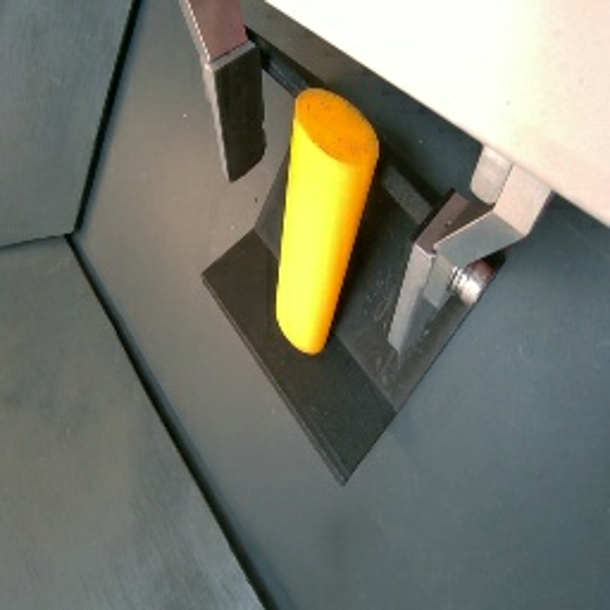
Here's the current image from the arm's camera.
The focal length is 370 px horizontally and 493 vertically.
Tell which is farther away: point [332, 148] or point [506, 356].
Point [506, 356]
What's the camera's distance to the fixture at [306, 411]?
Approximately 19.3 centimeters
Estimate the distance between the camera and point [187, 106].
Approximately 26.7 centimeters
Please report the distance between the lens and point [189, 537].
Approximately 27.0 centimeters
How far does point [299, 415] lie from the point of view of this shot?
Approximately 19.3 centimeters
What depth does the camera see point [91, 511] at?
Approximately 27.7 centimeters
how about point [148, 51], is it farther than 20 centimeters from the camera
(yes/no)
Yes
